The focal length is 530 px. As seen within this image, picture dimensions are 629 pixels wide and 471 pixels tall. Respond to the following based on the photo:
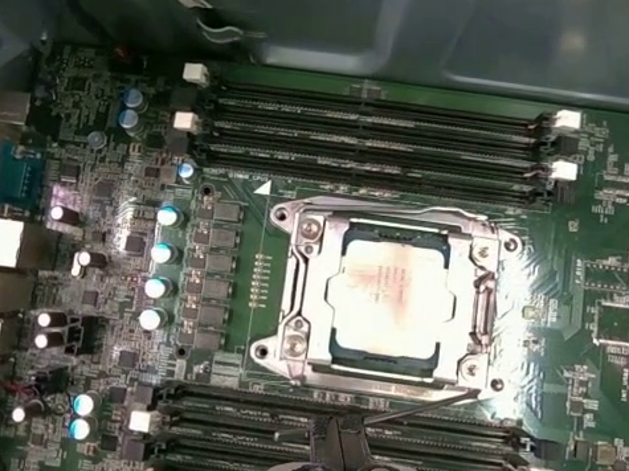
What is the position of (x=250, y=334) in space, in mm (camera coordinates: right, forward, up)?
(-26, 212, -40)

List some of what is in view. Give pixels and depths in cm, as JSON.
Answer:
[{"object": "cpu", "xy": [393, 293], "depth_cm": 20.6}]

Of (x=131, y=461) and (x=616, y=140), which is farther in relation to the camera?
(x=616, y=140)

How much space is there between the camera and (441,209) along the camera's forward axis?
0.215 m

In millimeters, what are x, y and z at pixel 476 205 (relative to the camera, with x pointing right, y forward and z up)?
(67, 218, 12)

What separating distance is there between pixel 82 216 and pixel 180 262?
0.046m

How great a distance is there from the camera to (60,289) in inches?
8.41

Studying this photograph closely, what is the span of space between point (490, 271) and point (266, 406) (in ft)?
0.341

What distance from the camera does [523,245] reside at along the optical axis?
217 millimetres

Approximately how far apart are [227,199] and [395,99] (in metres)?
0.083

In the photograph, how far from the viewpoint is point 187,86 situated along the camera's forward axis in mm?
211

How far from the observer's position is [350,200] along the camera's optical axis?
0.216m

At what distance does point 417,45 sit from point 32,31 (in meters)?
0.136

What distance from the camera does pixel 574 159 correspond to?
0.204m

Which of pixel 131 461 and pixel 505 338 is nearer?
pixel 131 461

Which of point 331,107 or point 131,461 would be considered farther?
point 331,107

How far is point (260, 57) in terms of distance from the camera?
0.224 m

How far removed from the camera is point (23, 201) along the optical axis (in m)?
0.214
